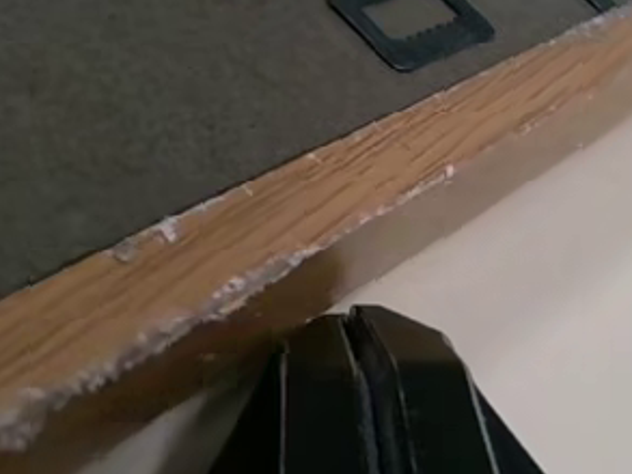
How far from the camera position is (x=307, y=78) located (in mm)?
99

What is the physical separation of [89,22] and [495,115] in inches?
1.92

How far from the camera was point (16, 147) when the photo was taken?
8.0cm

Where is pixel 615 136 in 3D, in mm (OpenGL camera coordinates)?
(56, 19, -162)

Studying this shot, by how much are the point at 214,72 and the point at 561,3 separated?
0.061m

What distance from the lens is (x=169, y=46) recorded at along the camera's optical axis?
0.312ft

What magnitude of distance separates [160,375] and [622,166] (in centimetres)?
10.8

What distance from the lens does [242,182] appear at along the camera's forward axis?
0.084 m

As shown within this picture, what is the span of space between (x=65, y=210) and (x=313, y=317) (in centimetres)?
3.3

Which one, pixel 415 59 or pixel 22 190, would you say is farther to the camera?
pixel 415 59

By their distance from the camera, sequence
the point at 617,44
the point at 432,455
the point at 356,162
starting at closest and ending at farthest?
the point at 432,455 → the point at 356,162 → the point at 617,44

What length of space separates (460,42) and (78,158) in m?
0.056

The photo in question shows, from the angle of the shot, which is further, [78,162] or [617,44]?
[617,44]

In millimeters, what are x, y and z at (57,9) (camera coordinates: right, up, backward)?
(-28, 25, -93)

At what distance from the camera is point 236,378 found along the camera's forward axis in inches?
3.72

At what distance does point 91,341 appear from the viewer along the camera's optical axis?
0.069 metres

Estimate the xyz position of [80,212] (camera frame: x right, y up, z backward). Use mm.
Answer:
(-21, 2, -76)

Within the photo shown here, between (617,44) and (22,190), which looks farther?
(617,44)

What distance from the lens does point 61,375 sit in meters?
0.066

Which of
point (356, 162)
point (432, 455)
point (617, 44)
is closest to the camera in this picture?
point (432, 455)

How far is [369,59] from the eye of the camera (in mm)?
105

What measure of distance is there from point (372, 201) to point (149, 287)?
27mm

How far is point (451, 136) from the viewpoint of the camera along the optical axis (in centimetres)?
10.0
